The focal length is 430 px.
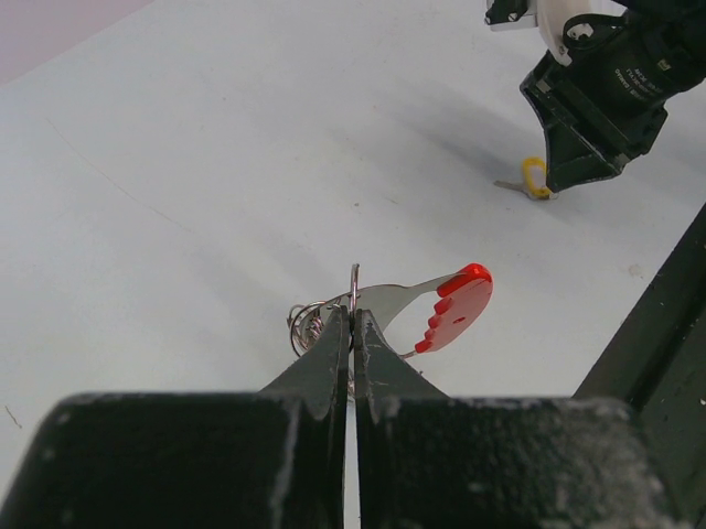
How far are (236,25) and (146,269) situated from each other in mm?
355

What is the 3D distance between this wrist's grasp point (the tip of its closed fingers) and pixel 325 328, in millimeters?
26

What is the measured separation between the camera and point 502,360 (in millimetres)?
340

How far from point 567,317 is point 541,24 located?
0.732 feet

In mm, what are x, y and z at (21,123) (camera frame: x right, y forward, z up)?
(-372, 473, 160)

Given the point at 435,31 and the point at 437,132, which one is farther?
the point at 435,31

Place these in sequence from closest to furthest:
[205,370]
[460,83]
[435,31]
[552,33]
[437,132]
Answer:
[552,33] < [205,370] < [437,132] < [460,83] < [435,31]

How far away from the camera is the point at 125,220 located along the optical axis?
41.1 cm

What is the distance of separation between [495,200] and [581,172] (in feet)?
0.273

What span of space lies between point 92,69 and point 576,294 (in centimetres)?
58.9

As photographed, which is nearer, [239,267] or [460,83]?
[239,267]

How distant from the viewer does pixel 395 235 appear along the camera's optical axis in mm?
397

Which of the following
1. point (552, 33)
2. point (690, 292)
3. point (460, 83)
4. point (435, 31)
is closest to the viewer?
point (552, 33)

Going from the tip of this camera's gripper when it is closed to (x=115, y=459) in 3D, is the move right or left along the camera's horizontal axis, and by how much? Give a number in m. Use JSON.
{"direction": "left", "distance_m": 0.016}

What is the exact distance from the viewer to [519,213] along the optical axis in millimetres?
404

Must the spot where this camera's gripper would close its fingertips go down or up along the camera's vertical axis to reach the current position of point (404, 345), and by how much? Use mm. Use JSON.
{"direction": "down", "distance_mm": 45}

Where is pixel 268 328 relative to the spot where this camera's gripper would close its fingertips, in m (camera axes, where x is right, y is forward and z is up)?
(-0.071, 0.208, -0.033)

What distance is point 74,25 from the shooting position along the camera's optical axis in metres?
0.527

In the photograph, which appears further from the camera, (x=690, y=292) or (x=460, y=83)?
(x=460, y=83)

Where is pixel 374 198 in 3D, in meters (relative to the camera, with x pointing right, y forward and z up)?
(0.017, 0.417, 0.067)

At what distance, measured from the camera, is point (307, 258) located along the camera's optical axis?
388 millimetres

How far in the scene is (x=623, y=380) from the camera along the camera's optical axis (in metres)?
0.332

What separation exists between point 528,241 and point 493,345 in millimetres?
107

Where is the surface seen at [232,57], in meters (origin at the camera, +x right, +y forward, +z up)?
(-0.151, 0.520, 0.256)

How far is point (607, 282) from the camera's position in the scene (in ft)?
1.213

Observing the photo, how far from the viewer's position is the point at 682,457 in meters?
0.300

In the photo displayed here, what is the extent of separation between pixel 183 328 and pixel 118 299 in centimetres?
6.9
